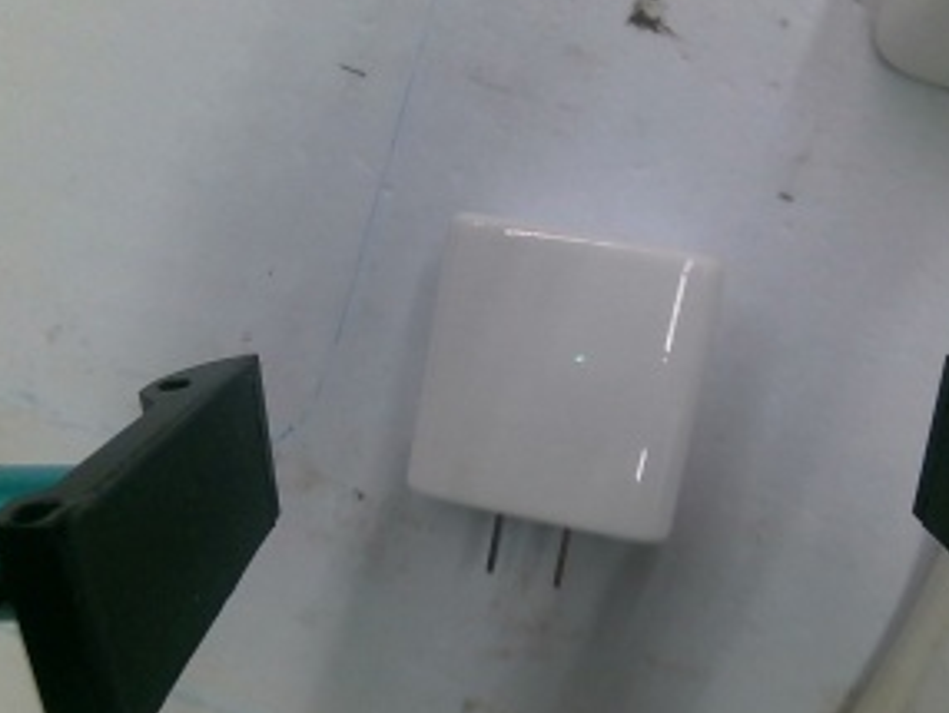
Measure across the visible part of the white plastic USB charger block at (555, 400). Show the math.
Actual span ≈ 5.4 cm
Edges: (532, 520), (588, 240)
Apparent span = √((588 - 532)² + (520 - 240)²) = 286 px
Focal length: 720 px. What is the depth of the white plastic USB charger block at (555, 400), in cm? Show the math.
Depth = focal length · actual span / apparent span = 720 · 5.4 / 286 = 13.6 cm
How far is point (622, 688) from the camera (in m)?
0.147
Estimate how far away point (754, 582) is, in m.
0.142
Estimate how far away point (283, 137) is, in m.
0.142
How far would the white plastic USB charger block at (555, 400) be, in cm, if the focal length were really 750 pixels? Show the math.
Depth = focal length · actual span / apparent span = 750 · 5.4 / 286 = 14.2 cm
